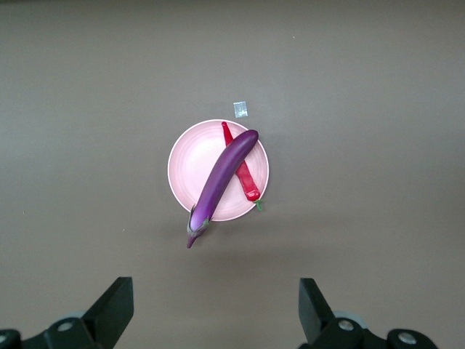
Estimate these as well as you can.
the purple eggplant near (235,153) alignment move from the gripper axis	right by 0.4 inches; up by 3.0 inches
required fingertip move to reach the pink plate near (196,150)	left by 2.6 inches; up by 3.2 inches; forward by 16.1 inches
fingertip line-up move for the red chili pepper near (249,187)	right by 1.5 inches; up by 0.5 inches
